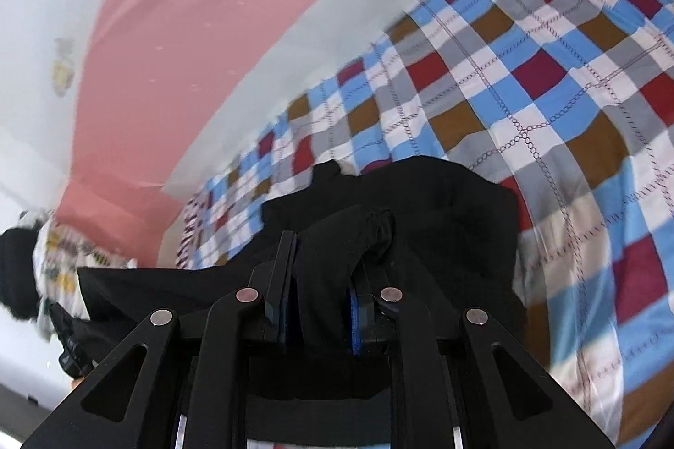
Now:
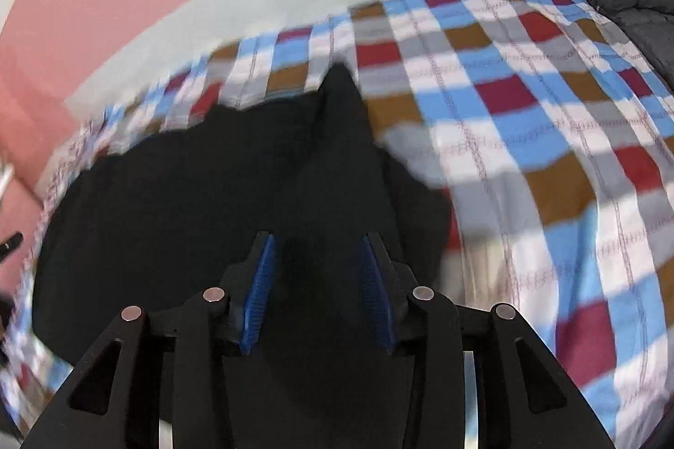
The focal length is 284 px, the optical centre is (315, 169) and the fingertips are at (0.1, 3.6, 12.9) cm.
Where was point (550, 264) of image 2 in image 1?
[600, 215]
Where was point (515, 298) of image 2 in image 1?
[577, 253]
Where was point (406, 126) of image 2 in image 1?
[469, 133]
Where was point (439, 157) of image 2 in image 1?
[501, 153]
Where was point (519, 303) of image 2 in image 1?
[580, 256]
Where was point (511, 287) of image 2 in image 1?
[573, 245]
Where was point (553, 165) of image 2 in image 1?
[589, 127]
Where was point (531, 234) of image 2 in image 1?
[582, 196]
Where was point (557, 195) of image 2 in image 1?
[597, 154]
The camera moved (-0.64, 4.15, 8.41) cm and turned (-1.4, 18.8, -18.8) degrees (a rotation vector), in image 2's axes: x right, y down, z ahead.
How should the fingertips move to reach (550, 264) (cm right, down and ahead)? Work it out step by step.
In image 1: (600, 215)
Lens distortion: too large to triangulate
Estimated depth ≈ 15.7 cm
Right of the camera ≈ 18.7 cm
Down from the camera ≈ 7.5 cm
From the fingertips = (right, down, depth) - fingertips = (18.7, 7.5, 15.7) - (0.1, 3.6, 12.9) = (18.6, 3.9, 2.8) cm
Between the fingers? no
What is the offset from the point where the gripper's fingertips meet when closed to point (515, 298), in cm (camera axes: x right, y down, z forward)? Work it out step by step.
In image 1: (577, 253)
Lens distortion: too large to triangulate
Estimated depth ≈ 15.5 cm
Right of the camera ≈ 14.9 cm
Down from the camera ≈ 9.6 cm
From the fingertips = (right, down, depth) - fingertips = (14.9, 9.6, 15.5) - (0.1, 3.6, 12.9) = (14.8, 6.0, 2.6) cm
Between the fingers? no
